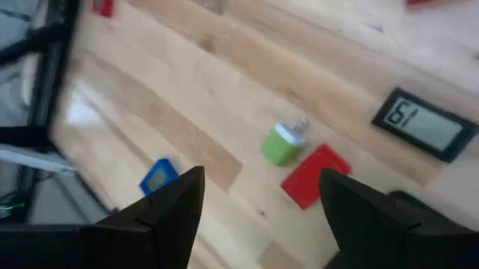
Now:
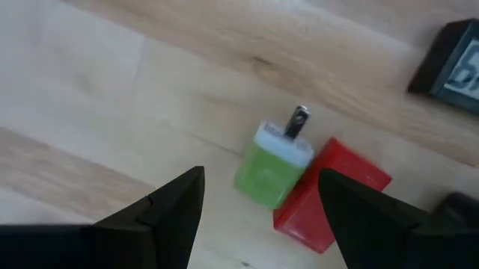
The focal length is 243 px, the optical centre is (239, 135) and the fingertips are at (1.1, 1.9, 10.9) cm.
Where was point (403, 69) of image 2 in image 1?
[369, 110]
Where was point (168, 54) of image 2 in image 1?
[250, 84]
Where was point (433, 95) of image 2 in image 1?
[384, 127]
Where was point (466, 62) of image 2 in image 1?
[397, 109]
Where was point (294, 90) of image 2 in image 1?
[306, 110]
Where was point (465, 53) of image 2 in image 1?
[396, 104]
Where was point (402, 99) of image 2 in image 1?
[368, 127]
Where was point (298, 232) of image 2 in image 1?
[291, 192]
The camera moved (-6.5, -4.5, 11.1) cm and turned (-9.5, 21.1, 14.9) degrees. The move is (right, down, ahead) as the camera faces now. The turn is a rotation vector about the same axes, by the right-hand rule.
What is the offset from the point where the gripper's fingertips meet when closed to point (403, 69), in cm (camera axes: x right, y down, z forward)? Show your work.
In image 1: (369, 110)
Lens distortion: small
Without the rotation = (369, 110) rotated by (9.5, -21.1, -14.9) degrees = (258, 54)
Parallax in x = 258 − 403 = -145 px
Pixels from centre = 258 − 239 = 19 px
Depth = (focal length × move right − pixels from centre × move ahead) ÷ parallax = (243 × (-6.5) − 19 × 11.1) ÷ (-145) = (-1579.5 − 210.9) ÷ (-145) = -1790.4 ÷ (-145) = 12.3 cm
Right of the camera = (x − centre x) × depth ÷ focal length = (403 − 239) × 12.3 ÷ 243 = 8.3 cm
Down from the camera = (y − centre y) × depth ÷ focal length = (69 − 135) × 12.3 ÷ 243 = -3.3 cm
From the fingertips = (right, down, depth) − fingertips = (8.3, -3.3, 12.3) − (1.1, 1.9, 10.9) = (7.2, -5.2, 1.4) cm
Between the fingers? no
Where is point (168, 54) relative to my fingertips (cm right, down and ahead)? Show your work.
In image 1: (250, 84)
Lens distortion: small
Without the rotation = (250, 84) rotated by (9.5, -21.1, -14.9) degrees = (135, 46)
Parallax in x = 135 − 168 = -33 px
Pixels from centre = 135 − 239 = -104 px
Depth = (focal length × move right − pixels from centre × move ahead) ÷ parallax = (243 × (-6.5) − (-104) × 11.1) ÷ (-33) = (-1579.5 − (-1154.4)) ÷ (-33) = -425.1 ÷ (-33) = 12.9 cm
Right of the camera = (x − centre x) × depth ÷ focal length = (168 − 239) × 12.9 ÷ 243 = -3.8 cm
Down from the camera = (y − centre y) × depth ÷ focal length = (54 − 135) × 12.9 ÷ 243 = -4.3 cm
From the fingertips = (right, down, depth) − fingertips = (-3.8, -4.3, 12.9) − (1.1, 1.9, 10.9) = (-4.9, -6.2, 2.0) cm
Between the fingers? no
